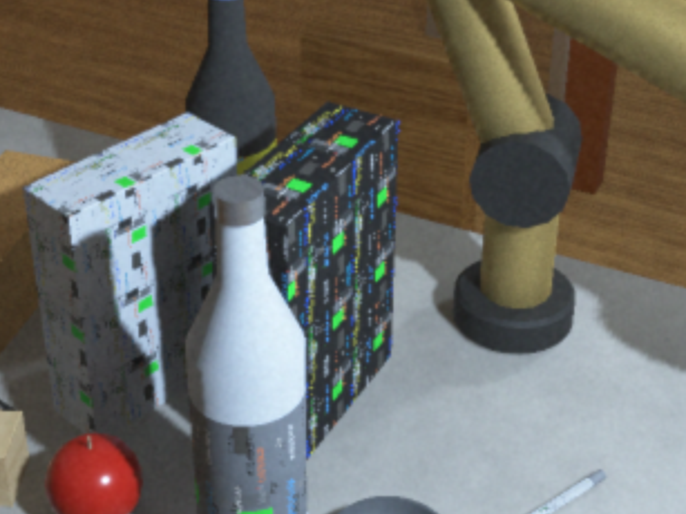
The range from the camera to the bottle seen at column 246, row 407 is 82 cm.
In the depth comparison of pixel column 573, row 229 and pixel column 135, row 331, the closer one is pixel column 135, row 331.
Looking through the camera, pixel column 664, row 81 is about 88 cm away.
